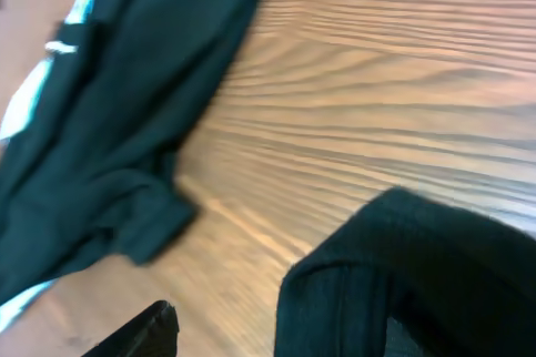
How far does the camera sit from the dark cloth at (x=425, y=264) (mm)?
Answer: 157 mm
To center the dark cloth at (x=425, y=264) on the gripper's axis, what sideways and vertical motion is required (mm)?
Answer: 66 mm to the right, 24 mm down
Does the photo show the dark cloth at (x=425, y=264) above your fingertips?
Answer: yes
